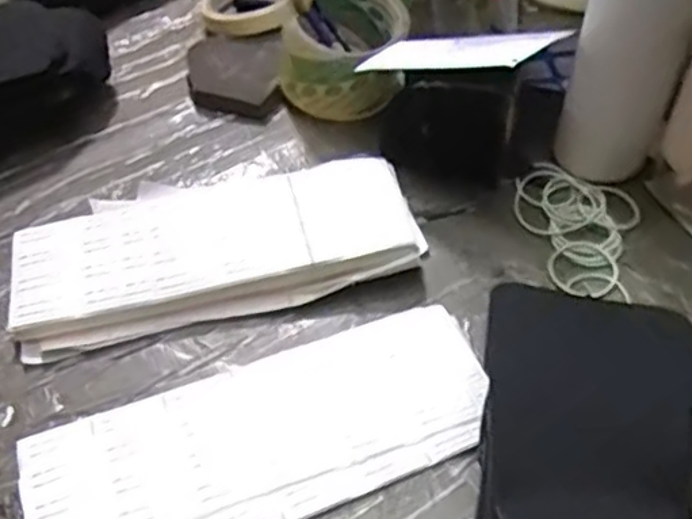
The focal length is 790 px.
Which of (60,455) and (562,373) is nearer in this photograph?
(562,373)

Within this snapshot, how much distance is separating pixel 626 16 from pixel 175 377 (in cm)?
33.8

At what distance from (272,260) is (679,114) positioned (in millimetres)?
265

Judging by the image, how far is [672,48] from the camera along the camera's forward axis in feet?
1.57

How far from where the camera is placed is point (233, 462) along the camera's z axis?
1.431ft

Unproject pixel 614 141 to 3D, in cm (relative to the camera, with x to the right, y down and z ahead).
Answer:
(17.6, -7.7, 53.3)

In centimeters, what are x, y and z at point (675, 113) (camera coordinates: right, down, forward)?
(20.2, -9.0, 50.0)

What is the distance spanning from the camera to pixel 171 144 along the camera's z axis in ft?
1.94

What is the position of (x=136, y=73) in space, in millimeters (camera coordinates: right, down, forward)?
(-175, -154, 656)

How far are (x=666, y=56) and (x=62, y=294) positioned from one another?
0.39m

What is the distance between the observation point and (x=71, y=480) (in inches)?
16.77

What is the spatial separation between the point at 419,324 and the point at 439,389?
4.8 cm

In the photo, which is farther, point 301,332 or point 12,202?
point 12,202

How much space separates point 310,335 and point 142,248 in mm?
121

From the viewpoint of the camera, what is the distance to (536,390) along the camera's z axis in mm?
374

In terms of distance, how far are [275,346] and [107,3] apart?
0.38m

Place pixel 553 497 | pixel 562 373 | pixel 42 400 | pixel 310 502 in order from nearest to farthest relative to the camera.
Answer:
pixel 553 497 < pixel 562 373 < pixel 310 502 < pixel 42 400

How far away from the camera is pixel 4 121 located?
58.0cm

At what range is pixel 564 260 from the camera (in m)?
0.51

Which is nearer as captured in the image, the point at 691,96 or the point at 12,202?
the point at 691,96

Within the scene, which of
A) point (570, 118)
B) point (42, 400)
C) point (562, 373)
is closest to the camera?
point (562, 373)

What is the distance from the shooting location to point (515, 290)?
41.9cm

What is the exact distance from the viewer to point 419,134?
21.97 inches
